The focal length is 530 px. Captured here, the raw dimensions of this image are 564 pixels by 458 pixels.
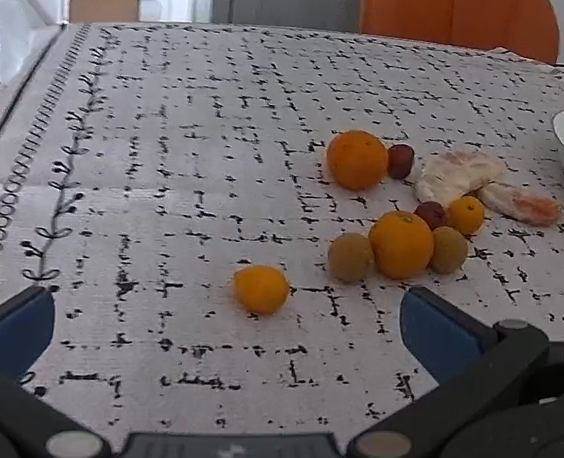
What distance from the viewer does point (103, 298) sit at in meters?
0.250

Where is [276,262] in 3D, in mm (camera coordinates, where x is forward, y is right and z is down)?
(296, -3, 19)

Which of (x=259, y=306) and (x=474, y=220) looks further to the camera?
(x=474, y=220)

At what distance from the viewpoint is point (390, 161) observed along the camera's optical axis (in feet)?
1.242

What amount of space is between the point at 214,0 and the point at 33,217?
1.621m

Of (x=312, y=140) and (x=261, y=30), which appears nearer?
(x=312, y=140)

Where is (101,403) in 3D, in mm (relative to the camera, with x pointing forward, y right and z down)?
(204, -73, 74)

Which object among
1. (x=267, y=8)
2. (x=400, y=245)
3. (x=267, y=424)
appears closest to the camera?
(x=267, y=424)

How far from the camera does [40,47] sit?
19.99 inches

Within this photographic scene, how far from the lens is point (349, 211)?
1.135ft

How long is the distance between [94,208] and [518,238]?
28.2 cm

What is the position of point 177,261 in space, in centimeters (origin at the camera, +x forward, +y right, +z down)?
(28.1, -5.6, 1.8)

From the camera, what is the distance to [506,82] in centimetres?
59.4

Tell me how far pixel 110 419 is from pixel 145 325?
0.054m

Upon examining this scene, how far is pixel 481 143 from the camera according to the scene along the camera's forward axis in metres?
0.455

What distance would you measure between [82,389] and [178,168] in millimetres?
179

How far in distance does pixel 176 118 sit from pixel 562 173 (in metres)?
0.344

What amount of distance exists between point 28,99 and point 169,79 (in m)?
0.131

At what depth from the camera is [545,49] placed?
93.0 cm

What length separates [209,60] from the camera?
51.1 cm

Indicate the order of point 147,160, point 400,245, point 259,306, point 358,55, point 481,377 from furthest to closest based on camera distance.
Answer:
point 358,55, point 147,160, point 400,245, point 259,306, point 481,377

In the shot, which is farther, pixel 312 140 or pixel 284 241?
pixel 312 140

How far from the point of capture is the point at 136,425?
200 mm
